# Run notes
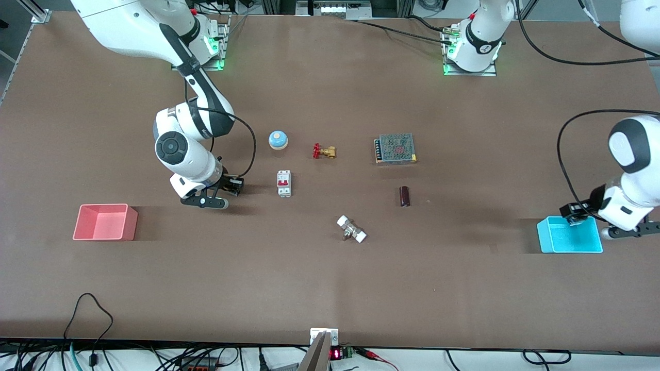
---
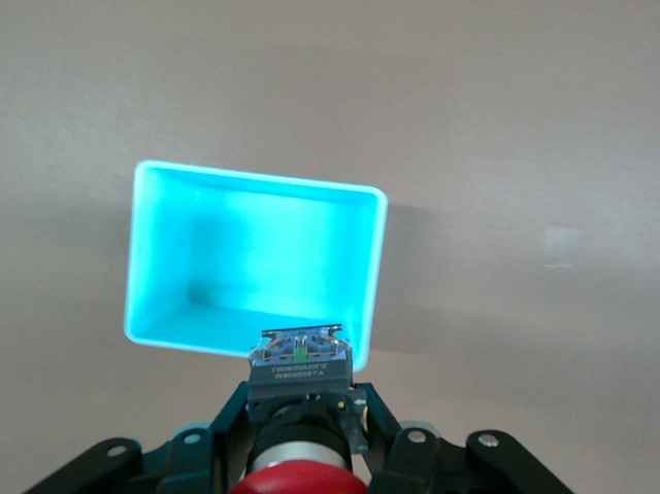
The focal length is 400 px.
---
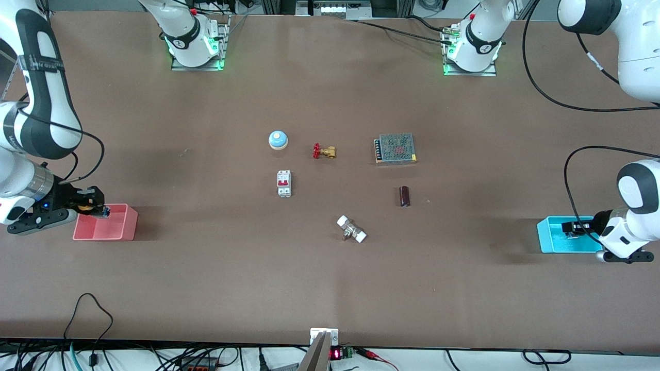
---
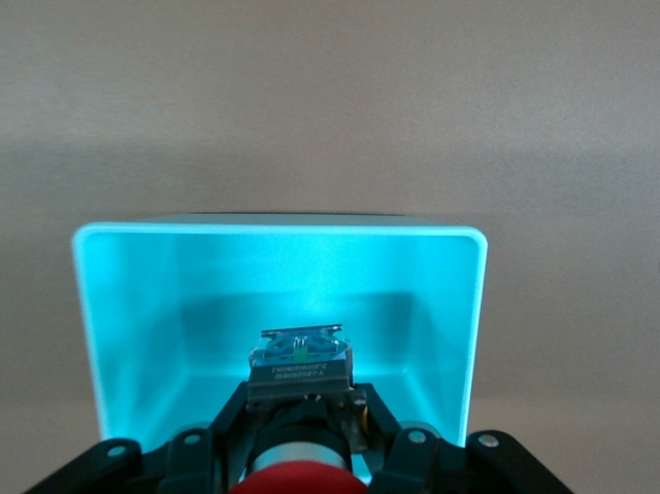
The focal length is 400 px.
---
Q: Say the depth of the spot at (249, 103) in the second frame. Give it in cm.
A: 29 centimetres, roughly.
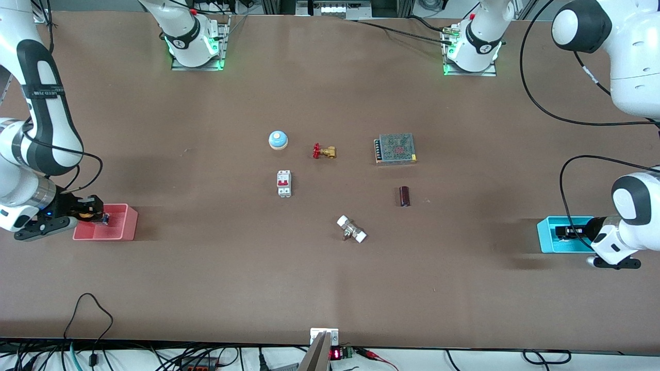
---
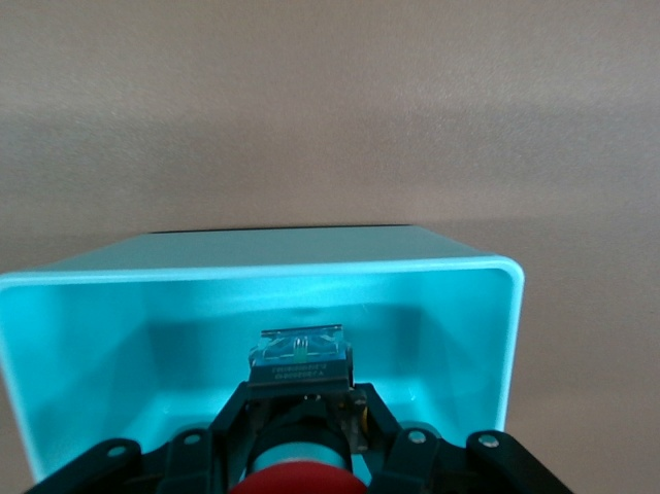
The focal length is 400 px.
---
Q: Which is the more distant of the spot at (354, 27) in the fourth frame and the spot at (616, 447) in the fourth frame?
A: It's the spot at (616, 447) in the fourth frame.
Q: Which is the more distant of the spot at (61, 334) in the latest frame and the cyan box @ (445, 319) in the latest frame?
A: I'd go with the cyan box @ (445, 319) in the latest frame.
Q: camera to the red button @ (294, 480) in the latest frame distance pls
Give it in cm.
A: 9 centimetres, roughly.
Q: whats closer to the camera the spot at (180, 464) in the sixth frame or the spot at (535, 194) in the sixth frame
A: The spot at (180, 464) in the sixth frame.
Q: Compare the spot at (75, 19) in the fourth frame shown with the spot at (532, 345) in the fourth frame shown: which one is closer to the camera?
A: Should be the spot at (75, 19) in the fourth frame shown.
